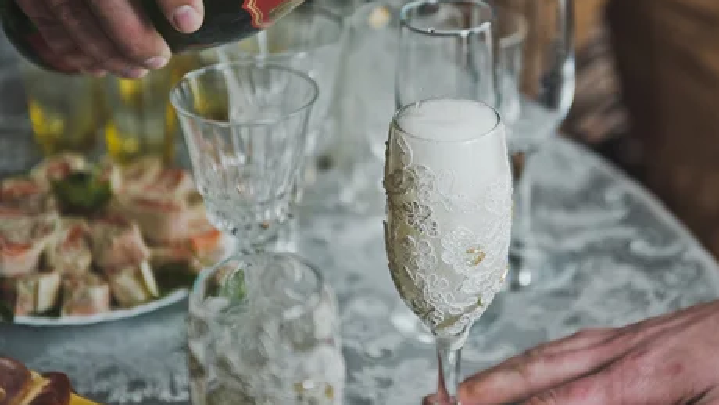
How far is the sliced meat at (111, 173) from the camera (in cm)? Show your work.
Opposite edges: (107, 156), (112, 192)
Physical span: about 3.2 cm
Apparent span = sqrt((112 - 107)^2 + (192 - 156)^2) = 36 px
Focal length: about 1150 px
Distance from the camera = focal length * physical span / apparent span = 1150 * 3.2 / 36 = 102.2 cm
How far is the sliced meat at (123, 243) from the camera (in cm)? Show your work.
Opposite edges: (90, 247), (148, 247)
Physical span: about 4.5 cm
Apparent span = 148 - 90 = 58 px
Distance from the camera = focal length * physical span / apparent span = 1150 * 4.5 / 58 = 89.2 cm
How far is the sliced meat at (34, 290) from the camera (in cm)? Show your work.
Opposite edges: (0, 288), (60, 288)
Physical span: about 4.6 cm
Apparent span = 60 - 0 = 60 px
Distance from the camera = focal length * physical span / apparent span = 1150 * 4.6 / 60 = 88.2 cm
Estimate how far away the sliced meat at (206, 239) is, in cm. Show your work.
Opposite edges: (197, 221), (225, 248)
Physical span: about 3.2 cm
Apparent span = sqrt((225 - 197)^2 + (248 - 221)^2) = 39 px
Distance from the camera = focal length * physical span / apparent span = 1150 * 3.2 / 39 = 94.4 cm
